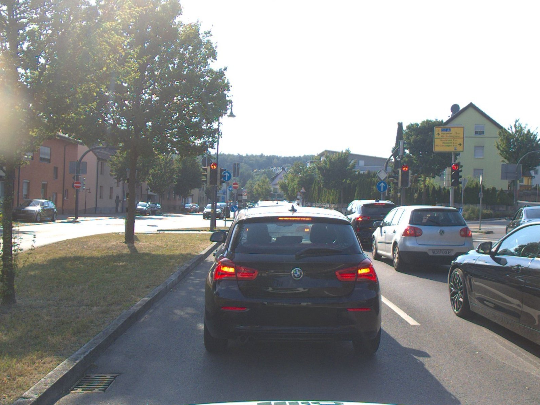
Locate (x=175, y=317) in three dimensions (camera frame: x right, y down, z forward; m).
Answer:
(-1.26, 1.45, 7.28)

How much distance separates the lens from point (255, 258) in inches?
193

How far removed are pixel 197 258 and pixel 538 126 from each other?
53055mm

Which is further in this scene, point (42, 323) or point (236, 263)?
point (42, 323)

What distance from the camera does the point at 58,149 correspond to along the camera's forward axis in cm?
5094

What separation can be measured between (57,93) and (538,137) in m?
59.6

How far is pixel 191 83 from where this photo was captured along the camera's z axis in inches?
607

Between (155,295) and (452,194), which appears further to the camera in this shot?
(452,194)

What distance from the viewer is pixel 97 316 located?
6381mm

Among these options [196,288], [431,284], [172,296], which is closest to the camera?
[172,296]

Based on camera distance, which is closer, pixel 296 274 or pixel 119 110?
pixel 296 274

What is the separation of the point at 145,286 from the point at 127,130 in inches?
326

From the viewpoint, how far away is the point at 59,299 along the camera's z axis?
24.5 ft

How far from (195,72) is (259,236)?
1009 cm

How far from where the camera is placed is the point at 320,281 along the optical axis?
16.0 ft

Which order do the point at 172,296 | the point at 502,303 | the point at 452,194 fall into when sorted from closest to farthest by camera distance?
the point at 502,303 < the point at 172,296 < the point at 452,194

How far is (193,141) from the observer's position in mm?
16879

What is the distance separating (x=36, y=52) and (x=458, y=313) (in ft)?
21.3

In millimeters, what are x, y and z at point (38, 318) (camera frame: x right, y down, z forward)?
(-2647, 1269, 6250)

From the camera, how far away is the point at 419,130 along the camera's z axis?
179ft

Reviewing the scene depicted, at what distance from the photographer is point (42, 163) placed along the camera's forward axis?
47.6m

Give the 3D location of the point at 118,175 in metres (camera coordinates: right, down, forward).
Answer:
(-17.24, -2.93, 62.14)

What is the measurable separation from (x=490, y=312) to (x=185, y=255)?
833 cm
